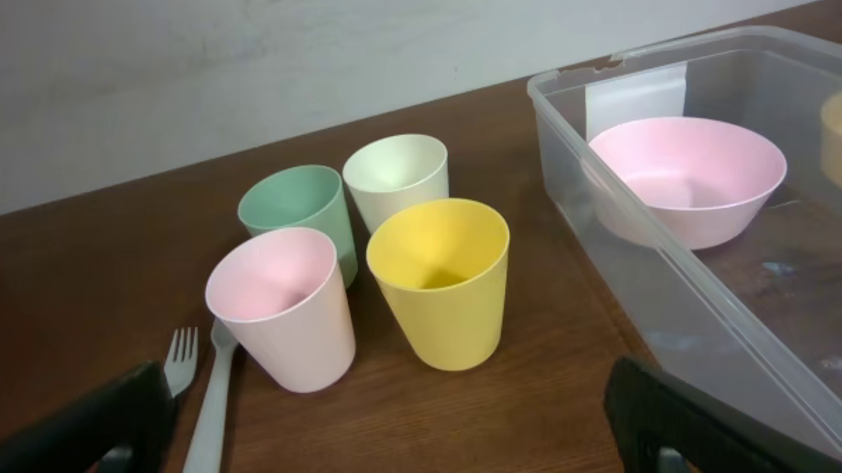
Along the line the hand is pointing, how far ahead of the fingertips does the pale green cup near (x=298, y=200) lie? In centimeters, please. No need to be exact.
approx. 27cm

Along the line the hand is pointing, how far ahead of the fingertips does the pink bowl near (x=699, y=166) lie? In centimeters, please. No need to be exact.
approx. 27cm

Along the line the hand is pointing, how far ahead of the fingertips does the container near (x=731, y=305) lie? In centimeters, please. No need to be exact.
approx. 7cm

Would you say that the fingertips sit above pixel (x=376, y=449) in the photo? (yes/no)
yes

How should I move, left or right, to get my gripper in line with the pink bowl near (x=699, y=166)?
right

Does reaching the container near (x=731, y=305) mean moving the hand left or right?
right

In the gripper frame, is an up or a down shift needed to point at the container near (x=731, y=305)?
down

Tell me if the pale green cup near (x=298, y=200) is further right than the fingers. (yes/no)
no

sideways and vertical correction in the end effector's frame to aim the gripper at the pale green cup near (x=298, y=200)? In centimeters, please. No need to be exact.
8cm left; 7cm down

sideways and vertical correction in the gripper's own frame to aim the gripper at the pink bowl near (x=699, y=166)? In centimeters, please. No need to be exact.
24cm right; 4cm down

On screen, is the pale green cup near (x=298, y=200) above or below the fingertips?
above

